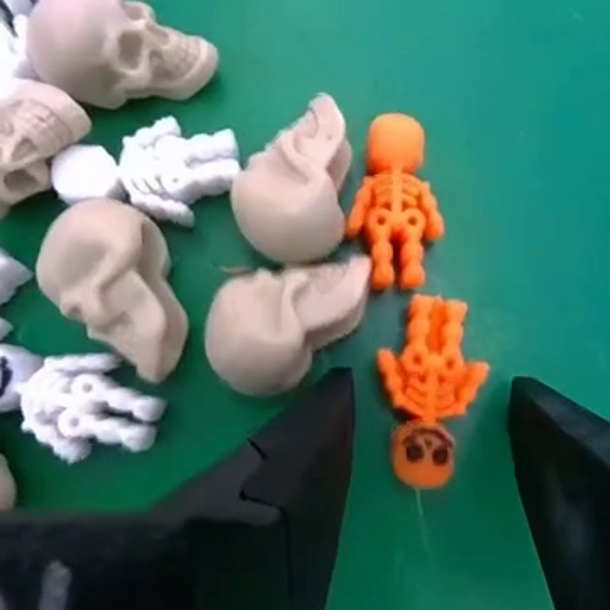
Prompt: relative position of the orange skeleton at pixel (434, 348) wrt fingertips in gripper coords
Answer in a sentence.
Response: That's 0.1 centimetres to the right, 1.4 centimetres up and 0.6 centimetres back.

